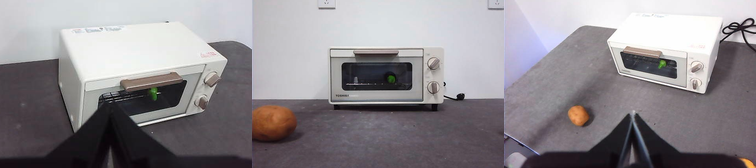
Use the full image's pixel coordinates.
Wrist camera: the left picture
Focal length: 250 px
By how much should the gripper move forward to bring its tips level with the oven at pixel (140, 71) in m? Answer: 0.363
Q: lateral offset of the oven at pixel (140, 71) from the end effector's fingertips. I need it in m. Answer: right by 0.064
